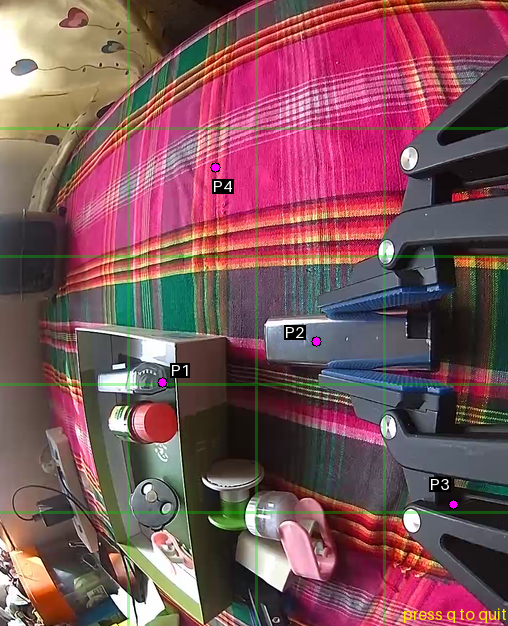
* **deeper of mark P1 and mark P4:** Mark P1.
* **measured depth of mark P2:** 12 cm.
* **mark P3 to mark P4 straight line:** 19 cm.
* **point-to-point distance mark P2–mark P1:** 13 cm.
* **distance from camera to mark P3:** 5 cm.
